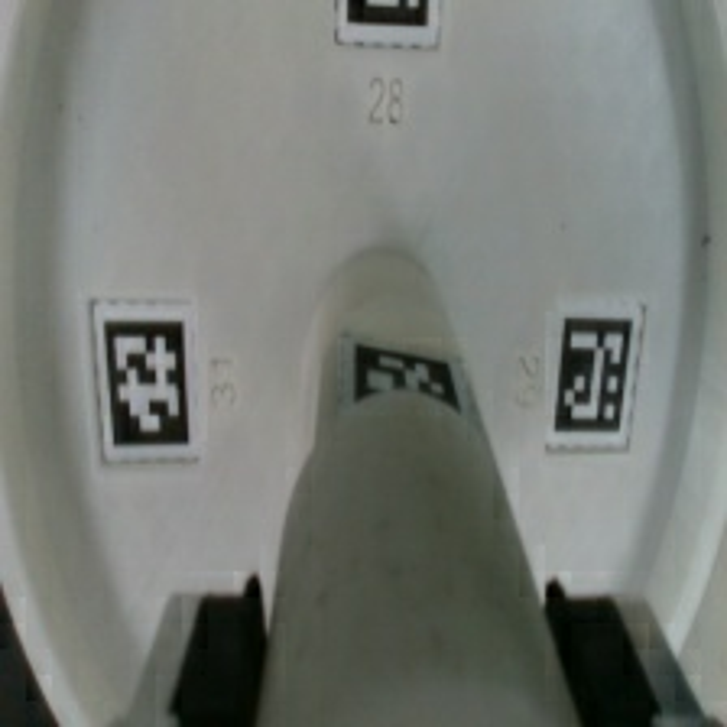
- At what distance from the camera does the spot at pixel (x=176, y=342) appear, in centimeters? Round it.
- Looks like 14 centimeters.
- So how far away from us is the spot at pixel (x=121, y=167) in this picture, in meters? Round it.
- 0.13 meters or so.
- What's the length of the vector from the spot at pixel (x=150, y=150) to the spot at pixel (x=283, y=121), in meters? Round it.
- Just about 0.03 meters.
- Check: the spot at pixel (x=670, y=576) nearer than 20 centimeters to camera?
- yep
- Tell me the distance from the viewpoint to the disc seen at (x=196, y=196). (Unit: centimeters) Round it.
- Roughly 13 centimeters.
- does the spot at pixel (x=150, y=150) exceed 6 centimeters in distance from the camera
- yep
